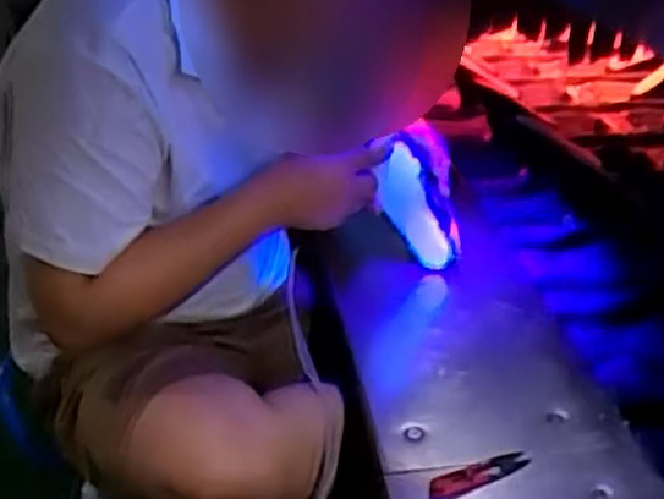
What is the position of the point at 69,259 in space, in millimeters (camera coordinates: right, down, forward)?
(-254, 10, 853)

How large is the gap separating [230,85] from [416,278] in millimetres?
330

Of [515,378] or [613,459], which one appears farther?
[515,378]

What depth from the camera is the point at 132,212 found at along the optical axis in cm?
89.1

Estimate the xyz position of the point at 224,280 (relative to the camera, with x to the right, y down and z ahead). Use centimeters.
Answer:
(-12.7, 3.7, 104.3)

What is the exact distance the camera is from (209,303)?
1055mm

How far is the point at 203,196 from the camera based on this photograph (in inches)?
38.95

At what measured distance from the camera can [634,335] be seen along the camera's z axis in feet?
3.368

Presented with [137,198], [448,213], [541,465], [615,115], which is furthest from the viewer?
[615,115]

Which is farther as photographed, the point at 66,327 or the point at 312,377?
the point at 312,377

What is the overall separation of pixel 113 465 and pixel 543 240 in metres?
0.702

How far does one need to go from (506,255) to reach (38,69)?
2.109ft

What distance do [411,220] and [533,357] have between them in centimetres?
22.8

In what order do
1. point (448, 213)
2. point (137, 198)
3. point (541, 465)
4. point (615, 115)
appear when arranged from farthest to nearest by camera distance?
point (615, 115) > point (448, 213) > point (137, 198) > point (541, 465)

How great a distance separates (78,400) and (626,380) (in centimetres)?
61.8

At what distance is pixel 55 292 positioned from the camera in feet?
2.821

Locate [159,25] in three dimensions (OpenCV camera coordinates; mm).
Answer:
(-177, -228, 930)

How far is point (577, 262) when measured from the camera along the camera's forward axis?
1.233 m

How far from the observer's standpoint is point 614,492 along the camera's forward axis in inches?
29.56

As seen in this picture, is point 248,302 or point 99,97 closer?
point 99,97

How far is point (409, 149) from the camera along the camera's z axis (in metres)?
1.021

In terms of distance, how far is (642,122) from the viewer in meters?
1.770

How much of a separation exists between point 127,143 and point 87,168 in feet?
0.148
